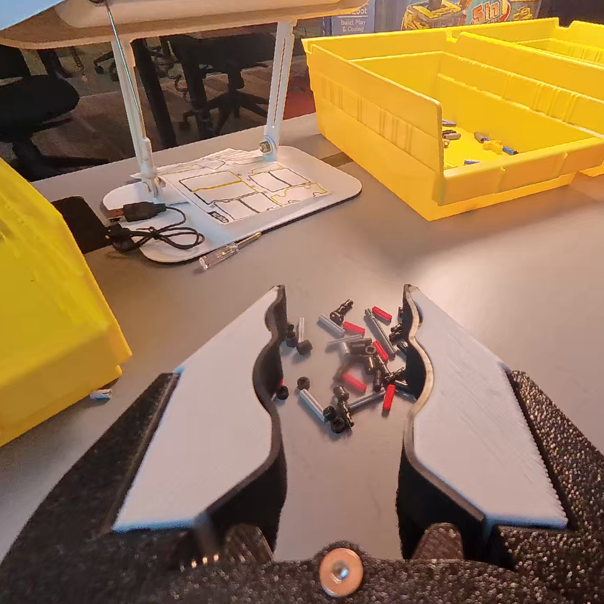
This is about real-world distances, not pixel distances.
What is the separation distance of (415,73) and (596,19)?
701 millimetres

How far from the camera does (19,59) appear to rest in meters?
1.931

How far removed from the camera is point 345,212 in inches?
14.88

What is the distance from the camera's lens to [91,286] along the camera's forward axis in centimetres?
19.5

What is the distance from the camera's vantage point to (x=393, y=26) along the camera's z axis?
21.76 inches

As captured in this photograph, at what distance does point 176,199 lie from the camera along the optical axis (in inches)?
15.25

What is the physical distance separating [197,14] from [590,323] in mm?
335

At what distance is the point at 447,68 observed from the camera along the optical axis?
1.749 feet

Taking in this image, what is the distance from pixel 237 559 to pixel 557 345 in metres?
0.248

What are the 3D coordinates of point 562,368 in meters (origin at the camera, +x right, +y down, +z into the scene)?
(0.163, 0.042, 0.214)

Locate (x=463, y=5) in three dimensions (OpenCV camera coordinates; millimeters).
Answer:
(232, -413, 544)

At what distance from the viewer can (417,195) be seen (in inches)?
13.91

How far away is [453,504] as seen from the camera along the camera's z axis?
6.1 centimetres

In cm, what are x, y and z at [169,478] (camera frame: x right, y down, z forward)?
(-2.3, 3.2, 7.0)

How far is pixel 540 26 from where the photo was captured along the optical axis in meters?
0.565
